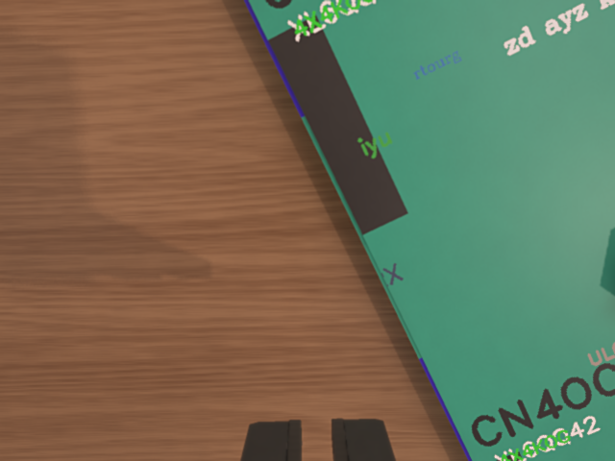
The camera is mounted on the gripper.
The camera is separated from the book at [523, 203] by 13.6 cm.
The book at [523, 203] and point [175, 117] are 9.3 cm apart.
In camera coordinates, point [86, 96] has a depth of 14.4 cm.
Between point [131, 223] and point [357, 31], the object deeper in the scene is point [131, 223].
Point [175, 117] lies at roughly 14.5 cm from the camera.
Measured from the camera, point [71, 396] is 16.3 cm away.
In this image, the depth of point [147, 238] is roughly 15.2 cm.
